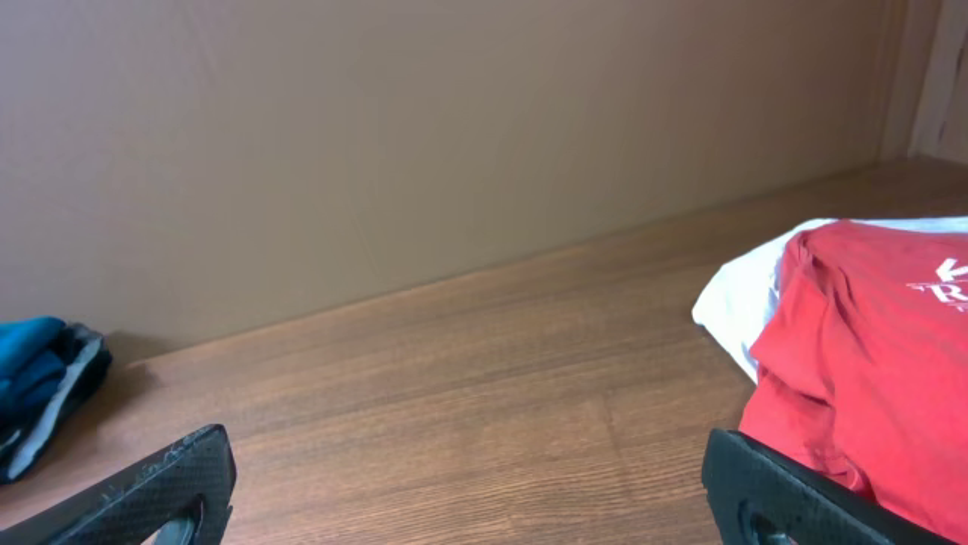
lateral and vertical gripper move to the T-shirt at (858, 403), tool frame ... 21.2 cm to the right; 10.9 cm down.
